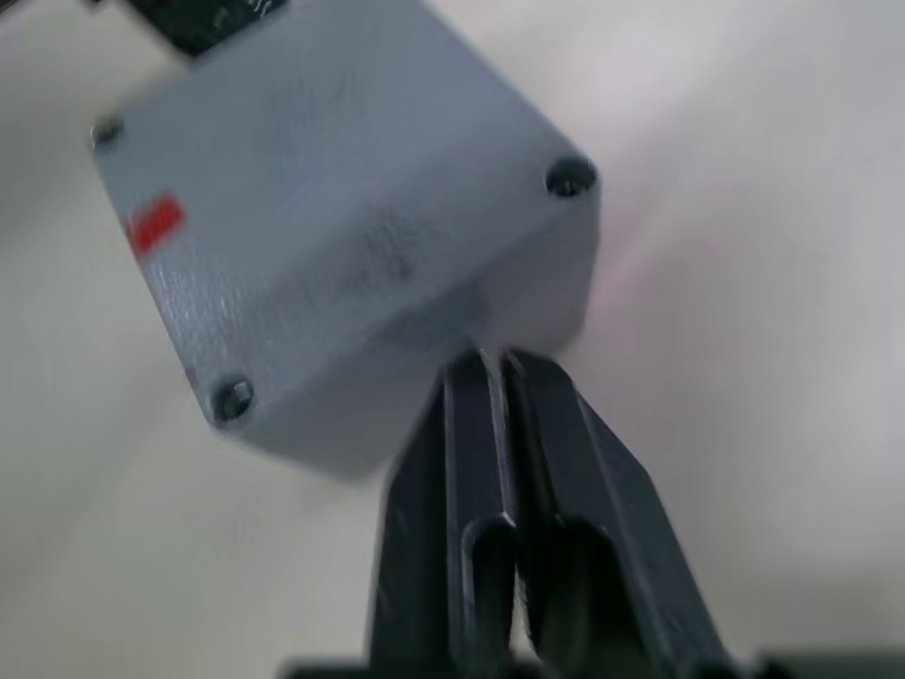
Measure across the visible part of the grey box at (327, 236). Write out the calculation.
Physical span: about 7.0 cm
Endpoints: (170, 334), (532, 110)
Span in the image = sqrt((532 - 170)^2 + (334 - 110)^2) = 426 px
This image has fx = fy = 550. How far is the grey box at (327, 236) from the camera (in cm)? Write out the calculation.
Distance = focal length * physical span / span in the image = 550 * 7.0 / 426 = 9.0 cm
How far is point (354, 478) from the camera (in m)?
0.124
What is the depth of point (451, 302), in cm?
8.8
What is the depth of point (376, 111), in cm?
10.1
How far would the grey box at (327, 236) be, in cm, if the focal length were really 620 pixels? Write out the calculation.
Distance = focal length * physical span / span in the image = 620 * 7.0 / 426 = 10.2 cm
